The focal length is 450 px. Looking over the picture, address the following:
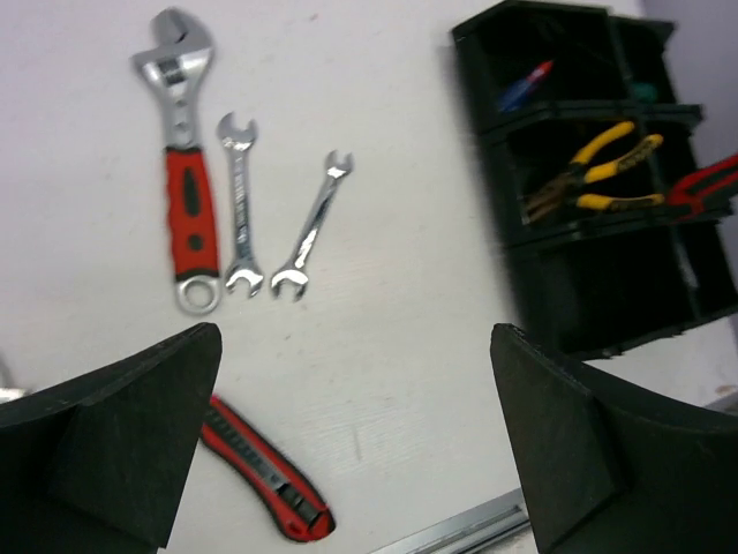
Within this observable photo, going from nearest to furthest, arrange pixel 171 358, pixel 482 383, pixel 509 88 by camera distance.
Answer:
pixel 171 358
pixel 482 383
pixel 509 88

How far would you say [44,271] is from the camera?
31.1 centimetres

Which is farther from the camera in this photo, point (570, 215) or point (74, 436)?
point (570, 215)

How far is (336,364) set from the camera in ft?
1.25

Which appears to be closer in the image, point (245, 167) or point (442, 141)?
point (245, 167)

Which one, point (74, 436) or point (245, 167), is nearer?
point (74, 436)

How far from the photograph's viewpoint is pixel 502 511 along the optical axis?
42.1 cm

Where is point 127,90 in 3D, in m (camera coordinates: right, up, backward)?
(-0.194, 0.153, -0.354)

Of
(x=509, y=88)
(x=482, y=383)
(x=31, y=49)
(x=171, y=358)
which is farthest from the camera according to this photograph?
(x=509, y=88)

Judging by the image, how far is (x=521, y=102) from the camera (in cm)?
48.6

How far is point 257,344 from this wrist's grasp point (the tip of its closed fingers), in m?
0.23

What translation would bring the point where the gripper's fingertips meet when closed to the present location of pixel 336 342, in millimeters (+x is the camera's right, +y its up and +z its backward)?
(-25, -34, -237)

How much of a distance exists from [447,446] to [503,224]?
221 mm

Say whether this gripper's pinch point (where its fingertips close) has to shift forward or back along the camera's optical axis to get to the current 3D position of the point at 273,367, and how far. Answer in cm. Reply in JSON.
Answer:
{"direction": "forward", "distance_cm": 21.2}

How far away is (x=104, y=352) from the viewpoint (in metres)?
0.32

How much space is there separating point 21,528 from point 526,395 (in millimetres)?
106

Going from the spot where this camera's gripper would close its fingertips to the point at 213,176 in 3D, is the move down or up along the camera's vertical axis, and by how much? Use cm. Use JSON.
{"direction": "up", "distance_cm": 10.4}

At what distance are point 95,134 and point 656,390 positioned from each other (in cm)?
63.2

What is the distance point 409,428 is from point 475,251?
7.43 inches

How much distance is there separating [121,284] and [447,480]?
31.7 centimetres

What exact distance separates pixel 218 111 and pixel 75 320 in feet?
0.66

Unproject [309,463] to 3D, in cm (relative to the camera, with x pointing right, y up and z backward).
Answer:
(-5.0, -14.4, -35.9)

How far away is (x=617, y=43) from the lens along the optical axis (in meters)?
0.49

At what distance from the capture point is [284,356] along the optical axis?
14.42 inches

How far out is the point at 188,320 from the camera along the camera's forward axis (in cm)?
34.2

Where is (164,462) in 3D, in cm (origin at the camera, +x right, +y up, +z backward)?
(-5.2, -4.4, -11.1)

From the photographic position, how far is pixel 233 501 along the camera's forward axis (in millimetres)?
332
